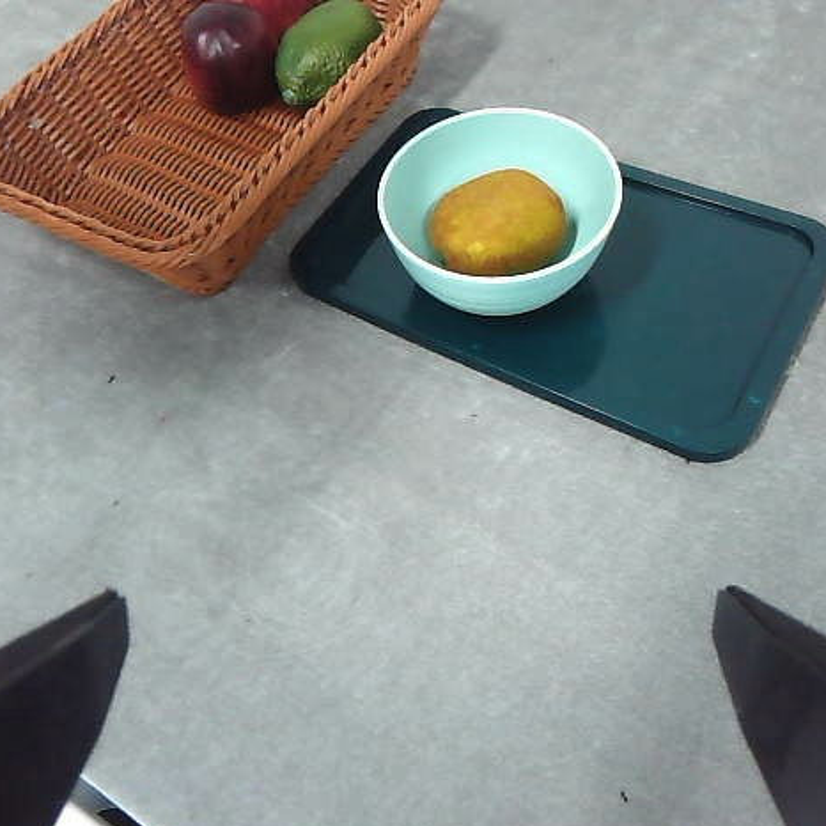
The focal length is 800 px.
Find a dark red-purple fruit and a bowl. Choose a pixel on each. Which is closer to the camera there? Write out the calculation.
Dark red-purple fruit: at (229, 50), depth ≈ 47.6 cm
Bowl: at (419, 176), depth ≈ 43.0 cm
Compare the depths: 43.0 < 47.6
Closer to the camera: bowl
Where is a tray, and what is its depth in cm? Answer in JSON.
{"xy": [692, 337], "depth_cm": 40.3}
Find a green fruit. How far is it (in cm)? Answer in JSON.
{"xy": [325, 50], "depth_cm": 47.2}
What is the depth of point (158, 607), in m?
0.359
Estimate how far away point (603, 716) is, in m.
0.318
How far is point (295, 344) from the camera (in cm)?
43.1
